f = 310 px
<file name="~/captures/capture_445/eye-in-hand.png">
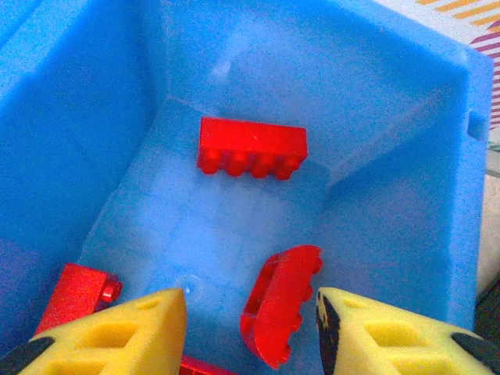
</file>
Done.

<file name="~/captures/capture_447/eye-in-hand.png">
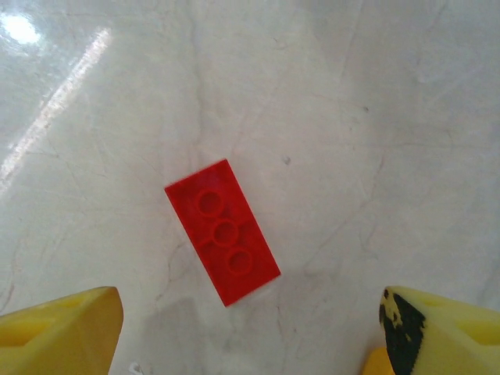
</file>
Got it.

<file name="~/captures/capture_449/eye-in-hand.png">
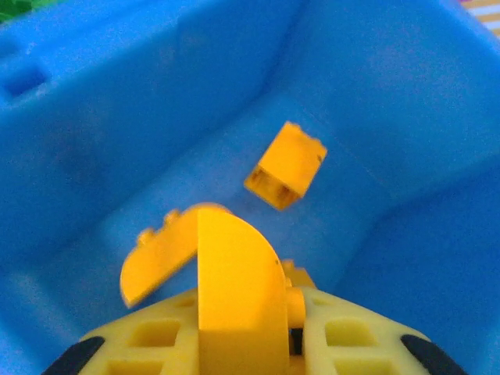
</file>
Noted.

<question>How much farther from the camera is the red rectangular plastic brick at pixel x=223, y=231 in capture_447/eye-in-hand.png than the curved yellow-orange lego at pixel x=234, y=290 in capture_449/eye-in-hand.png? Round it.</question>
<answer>8 centimetres</answer>
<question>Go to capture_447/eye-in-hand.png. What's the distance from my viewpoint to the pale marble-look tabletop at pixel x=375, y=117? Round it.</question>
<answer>around 19 centimetres</answer>
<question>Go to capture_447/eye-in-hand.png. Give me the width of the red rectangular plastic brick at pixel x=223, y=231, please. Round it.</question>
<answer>around 3 centimetres</answer>
